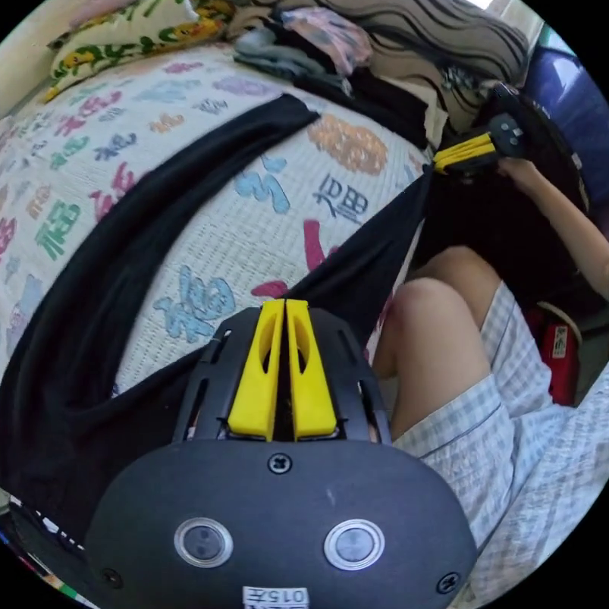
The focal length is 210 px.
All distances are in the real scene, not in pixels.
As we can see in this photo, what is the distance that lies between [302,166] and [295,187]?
6.1cm

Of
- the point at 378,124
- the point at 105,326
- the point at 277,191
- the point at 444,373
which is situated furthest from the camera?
the point at 378,124

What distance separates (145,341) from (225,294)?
12.3 cm

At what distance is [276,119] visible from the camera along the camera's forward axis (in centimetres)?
34.7

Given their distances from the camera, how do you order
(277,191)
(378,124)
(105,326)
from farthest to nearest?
1. (378,124)
2. (277,191)
3. (105,326)

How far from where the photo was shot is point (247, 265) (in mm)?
282

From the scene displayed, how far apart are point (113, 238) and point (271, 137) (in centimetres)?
34.3

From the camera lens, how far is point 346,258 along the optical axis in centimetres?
31.2

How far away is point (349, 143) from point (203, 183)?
342 millimetres

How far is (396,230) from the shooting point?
0.376 meters

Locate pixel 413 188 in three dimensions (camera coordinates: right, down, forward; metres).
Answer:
(0.273, -0.279, 0.439)

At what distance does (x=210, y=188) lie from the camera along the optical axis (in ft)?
0.945

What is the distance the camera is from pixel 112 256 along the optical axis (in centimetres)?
22.2

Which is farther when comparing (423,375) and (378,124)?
(378,124)

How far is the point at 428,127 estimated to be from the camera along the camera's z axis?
51.2cm

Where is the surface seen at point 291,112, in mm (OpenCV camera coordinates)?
(-21, -445, 372)

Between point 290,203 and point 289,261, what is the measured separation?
0.104m

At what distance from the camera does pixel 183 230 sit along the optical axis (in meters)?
0.264

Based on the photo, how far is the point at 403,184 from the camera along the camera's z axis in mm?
425

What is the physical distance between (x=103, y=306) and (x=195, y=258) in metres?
0.144

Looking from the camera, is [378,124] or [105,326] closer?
[105,326]

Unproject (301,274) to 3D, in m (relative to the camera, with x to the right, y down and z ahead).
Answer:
(-0.004, -0.043, 0.300)

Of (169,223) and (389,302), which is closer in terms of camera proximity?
(169,223)
